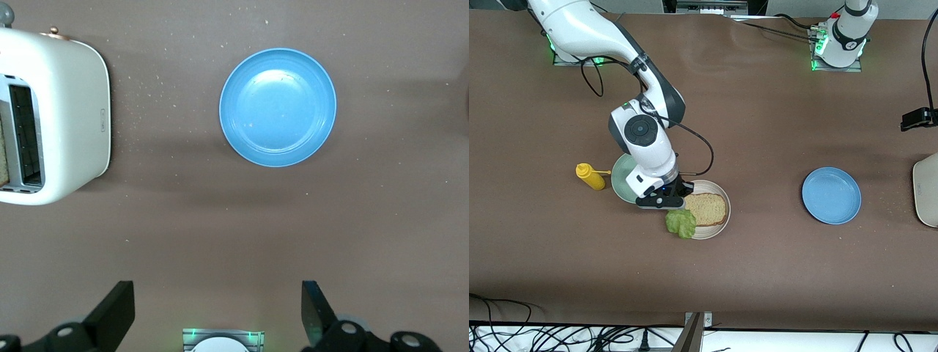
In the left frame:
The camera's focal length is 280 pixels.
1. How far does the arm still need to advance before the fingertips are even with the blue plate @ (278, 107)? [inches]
Approximately 13.7in.
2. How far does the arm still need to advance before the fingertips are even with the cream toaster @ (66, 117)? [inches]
Approximately 8.3in.
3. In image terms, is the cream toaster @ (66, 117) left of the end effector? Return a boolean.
True
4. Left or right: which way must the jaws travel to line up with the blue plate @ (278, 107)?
Right.
